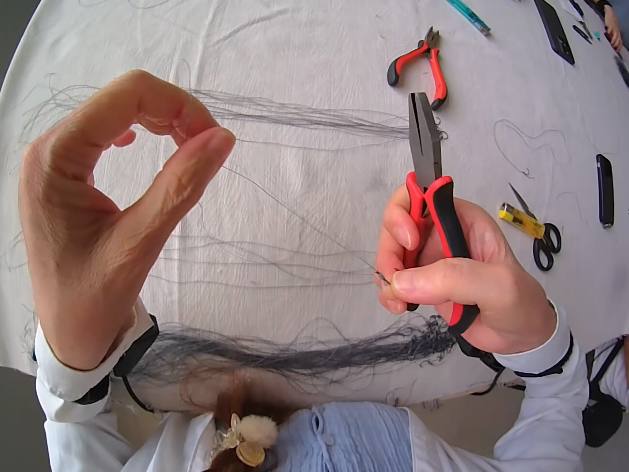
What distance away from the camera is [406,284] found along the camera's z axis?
0.127 m

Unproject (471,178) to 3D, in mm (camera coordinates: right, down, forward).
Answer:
(177, -66, 300)

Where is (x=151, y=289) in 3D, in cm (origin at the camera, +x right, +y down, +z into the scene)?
(-15.3, 4.9, 24.6)

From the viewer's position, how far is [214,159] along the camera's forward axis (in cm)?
9.6

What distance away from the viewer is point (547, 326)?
12.0cm

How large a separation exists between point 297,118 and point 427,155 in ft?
0.578

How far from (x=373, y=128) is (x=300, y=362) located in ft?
0.789

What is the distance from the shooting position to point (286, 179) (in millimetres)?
265

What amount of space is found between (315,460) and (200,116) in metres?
0.215

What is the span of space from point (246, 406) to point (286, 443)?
87mm

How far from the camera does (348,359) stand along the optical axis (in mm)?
278

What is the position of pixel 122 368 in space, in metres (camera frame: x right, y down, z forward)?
(-0.167, 0.112, 0.199)

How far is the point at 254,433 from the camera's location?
0.170 metres

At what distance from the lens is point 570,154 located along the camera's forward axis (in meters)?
0.339

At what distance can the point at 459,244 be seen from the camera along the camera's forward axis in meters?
0.126

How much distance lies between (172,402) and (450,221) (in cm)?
30.8

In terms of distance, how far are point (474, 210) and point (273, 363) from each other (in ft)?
0.731

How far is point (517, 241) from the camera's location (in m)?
0.316
